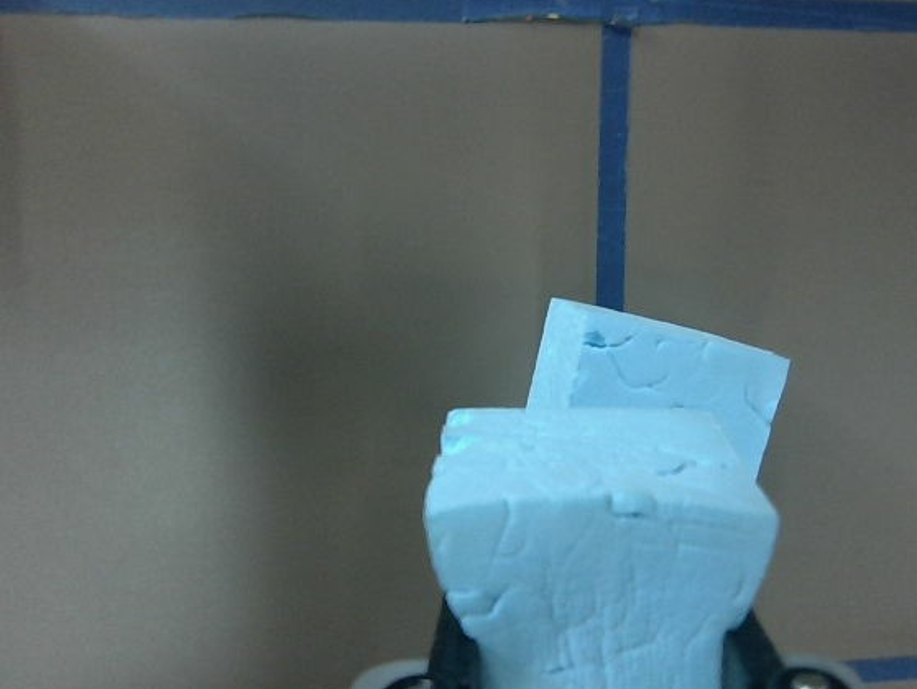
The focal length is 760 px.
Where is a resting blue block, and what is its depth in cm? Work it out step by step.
Position in the image: (672, 387)
Edge pixels: (541, 345), (773, 418)
Apparent size = √((773 − 541)² + (418 − 345)²) = 243 px
Real size ≈ 6.6 cm
Depth = focal length × real size / apparent size = 760 × 6.6 / 243 = 20.6 cm
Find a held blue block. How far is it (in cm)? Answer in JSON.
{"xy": [600, 574], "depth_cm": 13.2}
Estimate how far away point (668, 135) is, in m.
0.26
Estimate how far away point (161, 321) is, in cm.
25.0
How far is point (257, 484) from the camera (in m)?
0.26
